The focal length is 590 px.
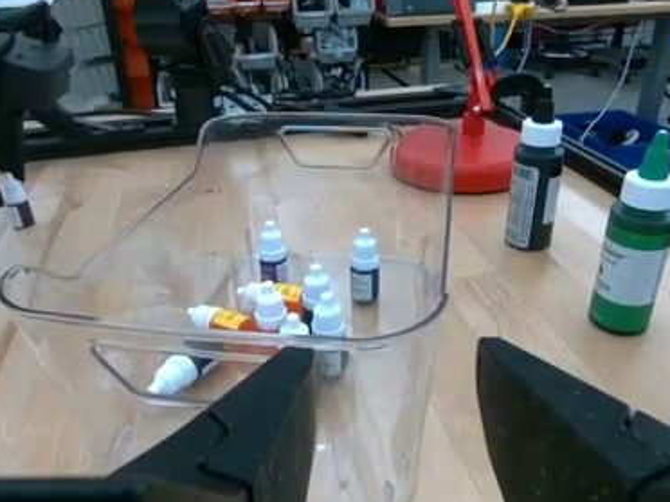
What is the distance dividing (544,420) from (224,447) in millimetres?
42

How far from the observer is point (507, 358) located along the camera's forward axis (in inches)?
3.63

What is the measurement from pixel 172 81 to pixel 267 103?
4.73 inches

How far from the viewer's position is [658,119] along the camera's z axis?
2.60 m

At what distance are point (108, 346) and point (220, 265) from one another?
0.707ft

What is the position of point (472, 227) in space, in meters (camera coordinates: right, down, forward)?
(0.114, -0.019, 0.482)

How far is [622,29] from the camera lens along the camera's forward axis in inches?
128.61

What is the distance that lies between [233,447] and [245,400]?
0.01 m

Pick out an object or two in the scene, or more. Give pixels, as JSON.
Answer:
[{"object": "clear plastic container", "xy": [429, 204]}]

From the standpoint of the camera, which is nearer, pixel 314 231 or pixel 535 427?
pixel 535 427

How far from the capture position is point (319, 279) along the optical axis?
0.33 metres

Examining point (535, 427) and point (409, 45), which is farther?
point (409, 45)

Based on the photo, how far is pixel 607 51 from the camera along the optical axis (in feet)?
10.85

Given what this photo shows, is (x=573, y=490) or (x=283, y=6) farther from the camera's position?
(x=283, y=6)

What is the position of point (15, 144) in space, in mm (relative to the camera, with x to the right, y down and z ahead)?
(-262, -87, 479)

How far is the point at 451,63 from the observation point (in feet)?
7.25

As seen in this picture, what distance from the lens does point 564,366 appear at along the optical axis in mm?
325

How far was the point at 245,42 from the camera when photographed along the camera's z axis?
185.4 cm
